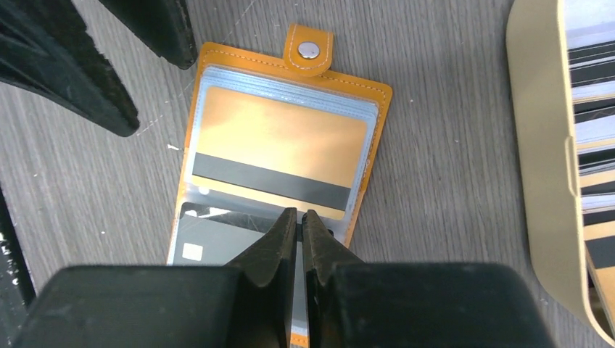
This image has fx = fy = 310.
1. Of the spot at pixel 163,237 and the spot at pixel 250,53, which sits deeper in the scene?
The spot at pixel 163,237.
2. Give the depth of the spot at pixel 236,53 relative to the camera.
16.3 cm.
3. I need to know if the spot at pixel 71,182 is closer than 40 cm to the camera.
Yes.
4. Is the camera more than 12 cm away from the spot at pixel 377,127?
Yes.
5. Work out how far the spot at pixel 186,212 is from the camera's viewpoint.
17.3 cm.
